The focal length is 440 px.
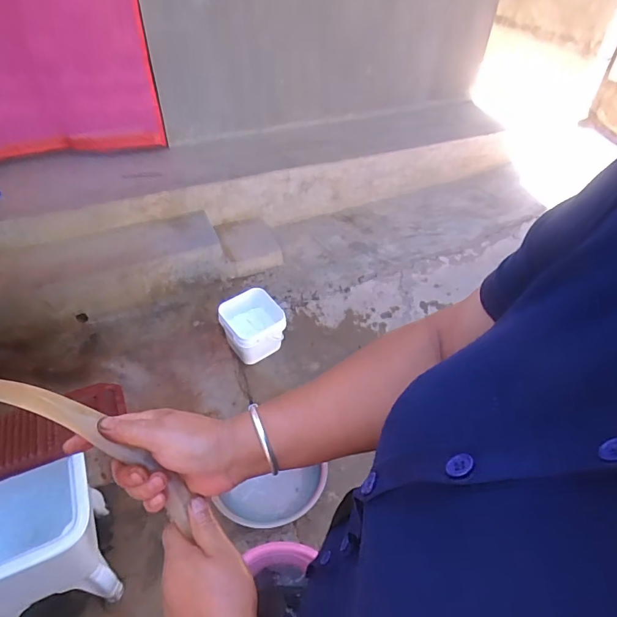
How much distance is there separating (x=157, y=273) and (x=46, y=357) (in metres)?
0.538

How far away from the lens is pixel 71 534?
883 mm

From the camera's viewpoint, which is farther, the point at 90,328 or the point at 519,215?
the point at 519,215

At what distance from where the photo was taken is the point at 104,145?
7.004ft

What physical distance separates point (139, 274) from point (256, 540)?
117.3cm

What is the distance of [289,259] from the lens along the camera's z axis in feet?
6.794

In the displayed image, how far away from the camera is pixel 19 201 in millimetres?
1850

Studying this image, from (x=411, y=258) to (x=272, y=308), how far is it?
778mm

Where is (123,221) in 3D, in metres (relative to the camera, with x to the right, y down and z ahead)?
(-0.849, -0.397, 2.017)

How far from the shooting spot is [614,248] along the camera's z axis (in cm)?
18.9

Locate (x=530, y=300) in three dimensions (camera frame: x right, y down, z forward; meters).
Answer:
(0.111, -0.004, 0.220)

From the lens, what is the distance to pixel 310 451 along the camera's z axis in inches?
14.08

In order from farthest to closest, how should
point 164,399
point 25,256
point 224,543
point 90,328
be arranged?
point 90,328 > point 25,256 > point 164,399 > point 224,543

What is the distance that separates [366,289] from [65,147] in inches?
63.75

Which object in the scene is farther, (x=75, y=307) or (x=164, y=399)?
(x=75, y=307)

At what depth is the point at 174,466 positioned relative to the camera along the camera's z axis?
1.149 feet

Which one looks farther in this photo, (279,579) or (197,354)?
(197,354)

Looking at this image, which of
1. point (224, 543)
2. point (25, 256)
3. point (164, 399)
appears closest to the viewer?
point (224, 543)

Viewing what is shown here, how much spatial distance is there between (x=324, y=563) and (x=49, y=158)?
92.05 inches

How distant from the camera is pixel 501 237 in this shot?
2.201 metres

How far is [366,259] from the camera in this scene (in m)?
2.095

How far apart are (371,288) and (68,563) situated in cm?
147.6

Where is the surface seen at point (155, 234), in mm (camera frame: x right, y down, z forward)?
(-641, -312, 1849)
